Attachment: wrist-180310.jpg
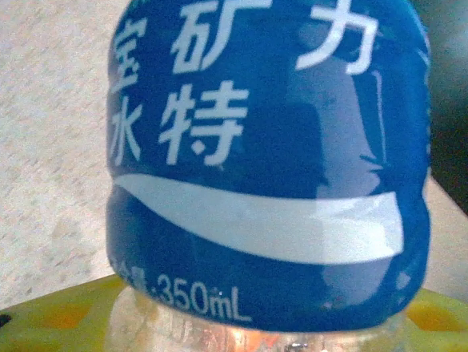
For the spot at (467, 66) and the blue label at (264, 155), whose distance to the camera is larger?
the spot at (467, 66)
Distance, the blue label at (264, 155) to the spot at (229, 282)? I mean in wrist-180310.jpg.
2.5 centimeters
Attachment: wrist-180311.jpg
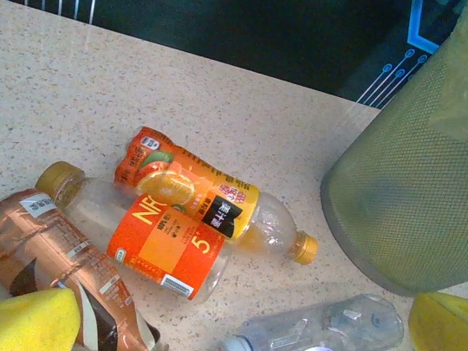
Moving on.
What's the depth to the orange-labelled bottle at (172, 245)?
24.9 centimeters
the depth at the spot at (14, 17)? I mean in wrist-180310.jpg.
26.4 centimeters
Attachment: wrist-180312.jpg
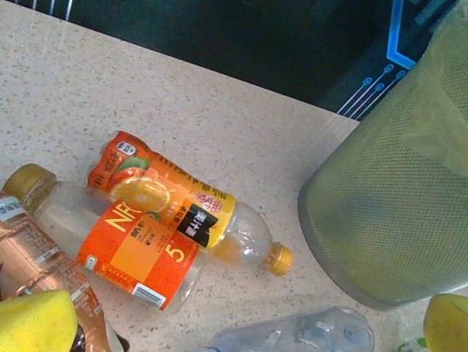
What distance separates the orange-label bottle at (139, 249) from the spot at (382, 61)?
56.0 centimeters
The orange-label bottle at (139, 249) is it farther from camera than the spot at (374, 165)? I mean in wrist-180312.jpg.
nope
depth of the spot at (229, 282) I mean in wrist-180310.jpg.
5.9 centimeters
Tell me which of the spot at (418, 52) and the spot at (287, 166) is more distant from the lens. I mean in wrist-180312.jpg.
the spot at (418, 52)
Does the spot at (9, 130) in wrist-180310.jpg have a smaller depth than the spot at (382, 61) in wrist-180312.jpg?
yep
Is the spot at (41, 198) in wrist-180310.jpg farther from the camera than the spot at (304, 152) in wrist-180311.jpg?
nope
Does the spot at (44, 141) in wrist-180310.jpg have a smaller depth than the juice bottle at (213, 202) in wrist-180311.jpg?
yep
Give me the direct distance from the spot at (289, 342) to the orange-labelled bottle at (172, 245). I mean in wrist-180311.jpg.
11.5 centimeters
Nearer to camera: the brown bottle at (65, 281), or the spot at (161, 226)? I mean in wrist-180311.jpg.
the brown bottle at (65, 281)
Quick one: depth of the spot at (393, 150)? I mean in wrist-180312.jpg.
34.0 centimeters
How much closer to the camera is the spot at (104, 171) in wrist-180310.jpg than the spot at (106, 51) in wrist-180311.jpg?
17.1 centimeters
